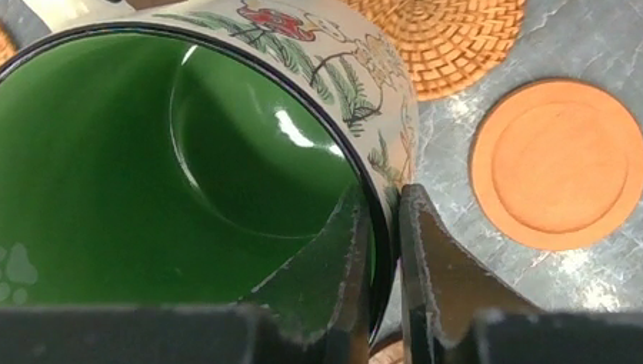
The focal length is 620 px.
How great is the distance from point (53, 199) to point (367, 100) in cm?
8.6

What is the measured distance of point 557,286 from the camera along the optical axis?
32.6 centimetres

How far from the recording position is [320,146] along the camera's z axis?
200 millimetres

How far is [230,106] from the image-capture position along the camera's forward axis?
0.658 feet

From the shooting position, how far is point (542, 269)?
0.325 m

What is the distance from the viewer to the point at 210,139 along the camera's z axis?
0.670 feet

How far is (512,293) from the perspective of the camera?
0.082 meters

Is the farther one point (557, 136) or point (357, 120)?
point (557, 136)

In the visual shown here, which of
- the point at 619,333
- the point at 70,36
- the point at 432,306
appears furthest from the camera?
the point at 70,36

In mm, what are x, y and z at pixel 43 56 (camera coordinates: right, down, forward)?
(-58, -27, 134)

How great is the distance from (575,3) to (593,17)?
0.012 metres

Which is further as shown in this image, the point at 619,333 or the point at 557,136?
the point at 557,136

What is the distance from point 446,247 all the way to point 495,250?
23.8 cm

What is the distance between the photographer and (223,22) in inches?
5.29

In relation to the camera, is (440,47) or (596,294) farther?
(596,294)

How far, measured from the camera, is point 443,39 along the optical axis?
0.300 m

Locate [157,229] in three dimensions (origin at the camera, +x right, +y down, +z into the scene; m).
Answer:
(-0.048, 0.014, 0.194)

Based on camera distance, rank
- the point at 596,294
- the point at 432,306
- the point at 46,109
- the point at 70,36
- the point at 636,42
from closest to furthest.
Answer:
the point at 432,306 < the point at 70,36 < the point at 46,109 < the point at 636,42 < the point at 596,294

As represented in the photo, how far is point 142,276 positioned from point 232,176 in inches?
1.65

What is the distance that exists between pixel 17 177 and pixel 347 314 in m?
0.115

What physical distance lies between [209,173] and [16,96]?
0.236 feet

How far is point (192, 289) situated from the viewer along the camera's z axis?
0.190m

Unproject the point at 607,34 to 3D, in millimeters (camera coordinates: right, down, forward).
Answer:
(144, -74, 291)
